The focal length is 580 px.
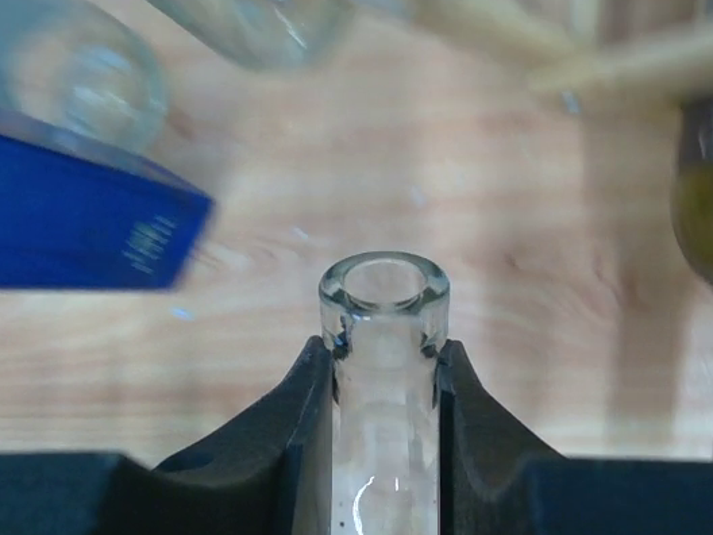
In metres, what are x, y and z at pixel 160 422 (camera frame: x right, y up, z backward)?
(-0.108, -0.086, -0.334)

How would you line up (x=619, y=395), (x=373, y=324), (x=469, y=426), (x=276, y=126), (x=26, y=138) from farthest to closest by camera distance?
(x=276, y=126), (x=619, y=395), (x=26, y=138), (x=373, y=324), (x=469, y=426)

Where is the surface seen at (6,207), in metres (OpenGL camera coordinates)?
(-0.121, 0.021, -0.214)

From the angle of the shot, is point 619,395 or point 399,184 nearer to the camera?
point 619,395

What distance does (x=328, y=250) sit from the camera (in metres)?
0.307

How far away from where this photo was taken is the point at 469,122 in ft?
0.943

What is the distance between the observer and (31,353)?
0.362 m

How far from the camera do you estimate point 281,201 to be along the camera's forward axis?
1.040ft

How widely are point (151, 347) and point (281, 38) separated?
18.4cm

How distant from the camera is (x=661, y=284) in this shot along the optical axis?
25.5 centimetres

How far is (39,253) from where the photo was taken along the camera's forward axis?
23.7cm

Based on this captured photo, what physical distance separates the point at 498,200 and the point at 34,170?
0.194m

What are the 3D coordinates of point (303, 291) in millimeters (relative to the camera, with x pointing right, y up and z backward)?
(-27, -13, -311)

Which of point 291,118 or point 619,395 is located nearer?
point 619,395

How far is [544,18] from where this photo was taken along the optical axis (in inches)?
10.93

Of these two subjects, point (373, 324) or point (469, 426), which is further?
point (373, 324)

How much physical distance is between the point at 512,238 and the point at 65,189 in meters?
0.192

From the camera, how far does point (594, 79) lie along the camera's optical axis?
0.566ft

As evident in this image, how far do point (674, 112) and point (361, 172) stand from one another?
0.505ft

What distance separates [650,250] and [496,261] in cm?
7.2

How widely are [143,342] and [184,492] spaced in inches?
12.82

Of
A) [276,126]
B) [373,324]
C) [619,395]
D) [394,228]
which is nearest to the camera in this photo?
[373,324]

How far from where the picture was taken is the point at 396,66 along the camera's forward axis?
0.300 meters
